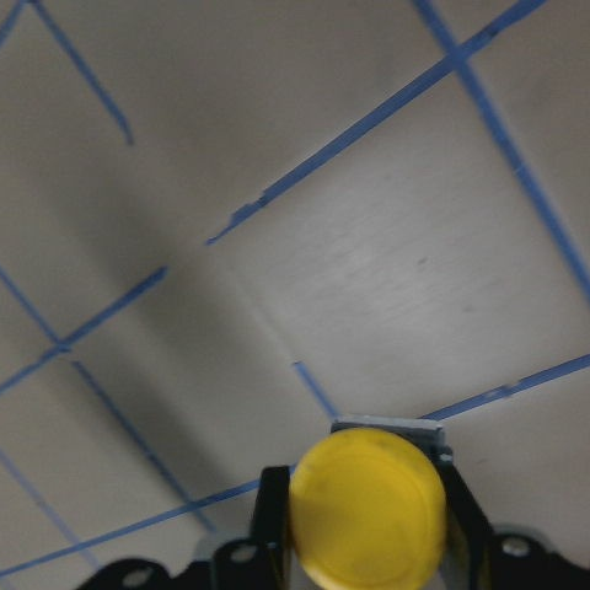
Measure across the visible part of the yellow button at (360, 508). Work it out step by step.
Real size ≈ 3.6 cm
Edge pixels: (290, 508), (444, 508)
Size in pixels = 444 − 290 = 154 px
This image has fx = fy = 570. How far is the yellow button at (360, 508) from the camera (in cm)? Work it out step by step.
Distance = focal length × real size ÷ size in pixels = 570 × 3.6 ÷ 154 = 13.3 cm
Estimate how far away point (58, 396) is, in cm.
65.9
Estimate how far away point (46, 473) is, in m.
0.74
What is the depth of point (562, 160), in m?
0.38
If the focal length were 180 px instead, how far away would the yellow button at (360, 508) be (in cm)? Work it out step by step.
Distance = focal length × real size ÷ size in pixels = 180 × 3.6 ÷ 154 = 4.2 cm
